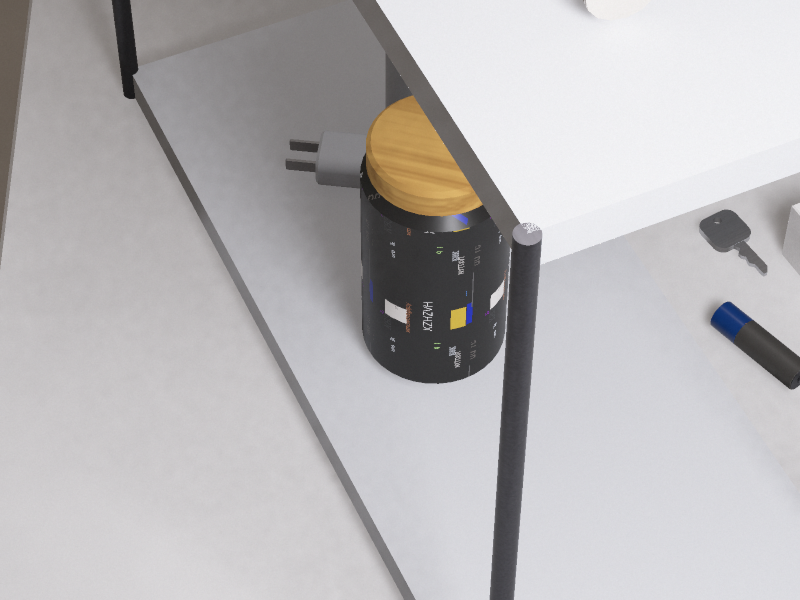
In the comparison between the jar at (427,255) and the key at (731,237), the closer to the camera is the jar.
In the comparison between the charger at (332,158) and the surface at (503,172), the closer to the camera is the surface at (503,172).
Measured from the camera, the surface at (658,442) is 1028 millimetres away.
